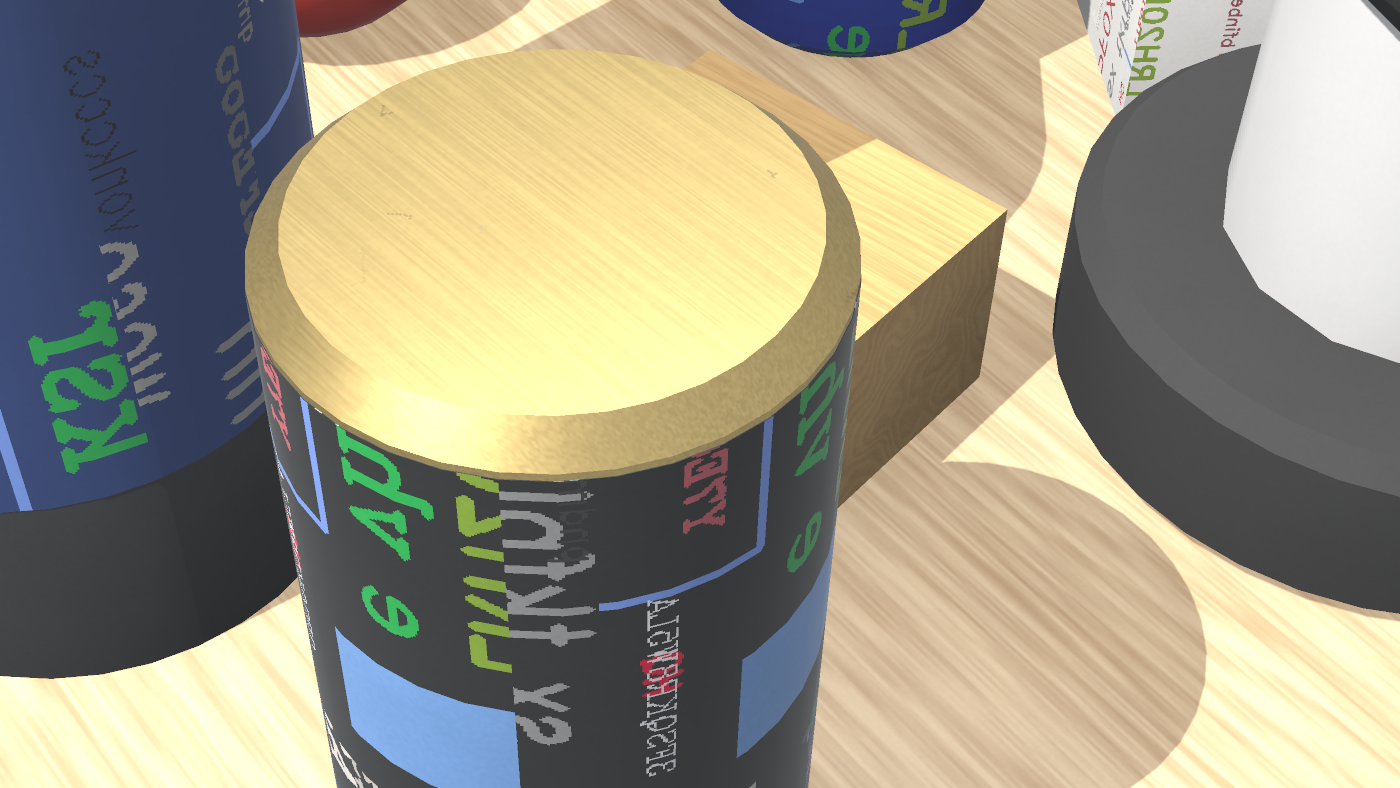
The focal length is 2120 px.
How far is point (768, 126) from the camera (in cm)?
23.6
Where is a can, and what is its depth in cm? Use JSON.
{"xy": [560, 424], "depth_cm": 20.5}
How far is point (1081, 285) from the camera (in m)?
0.357
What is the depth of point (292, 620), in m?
0.339
